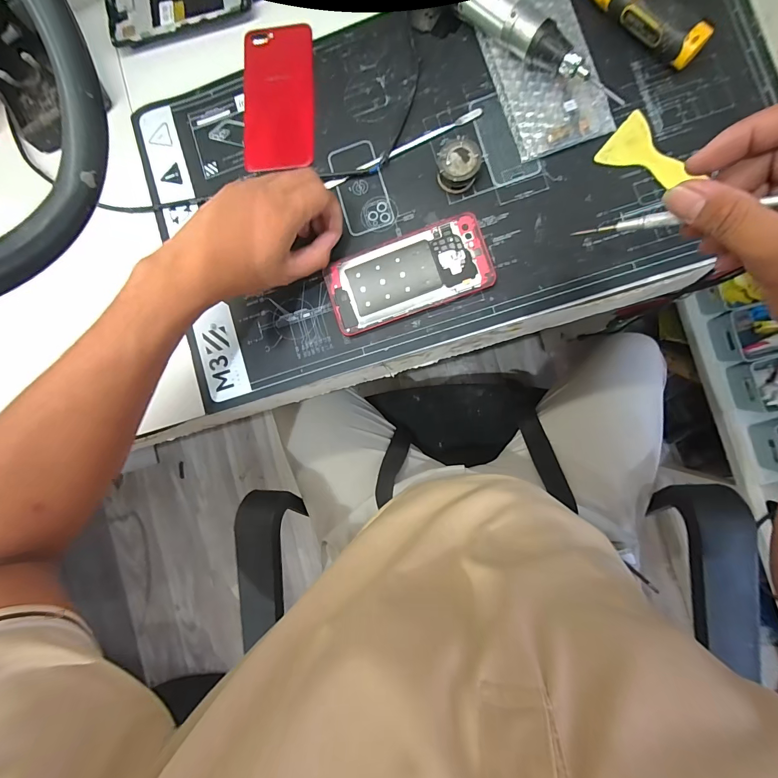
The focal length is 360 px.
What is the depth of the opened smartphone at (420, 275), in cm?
34.5
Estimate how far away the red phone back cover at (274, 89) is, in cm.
37.0
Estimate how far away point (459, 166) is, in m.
0.32
